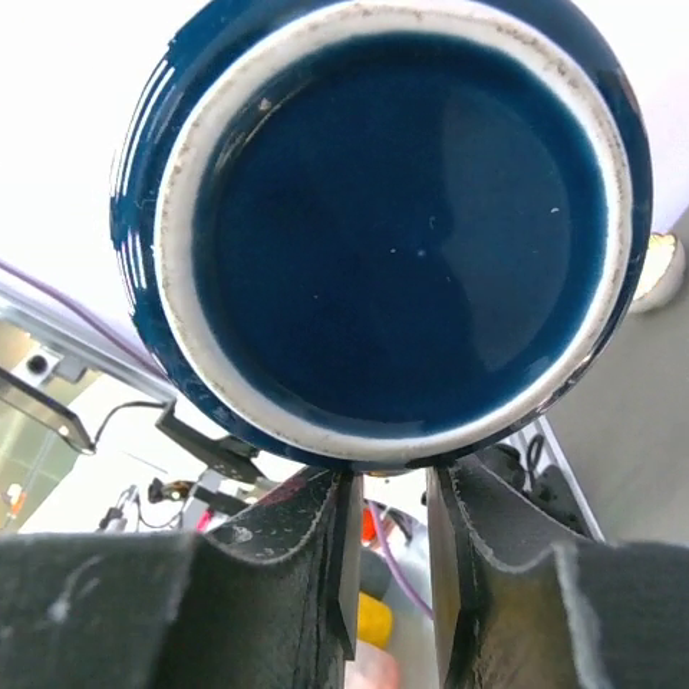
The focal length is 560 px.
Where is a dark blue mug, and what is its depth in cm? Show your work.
Pixel: (381, 201)
Opposite edges: (112, 234), (648, 234)
Size in the image = 648 − 112 = 536 px
Physical size ≈ 9.4 cm
Distance from the camera = focal length × physical size ÷ size in the image = 560 × 9.4 ÷ 536 = 9.8 cm
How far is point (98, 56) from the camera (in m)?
0.61
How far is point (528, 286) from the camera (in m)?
0.11
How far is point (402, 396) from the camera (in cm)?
11.4
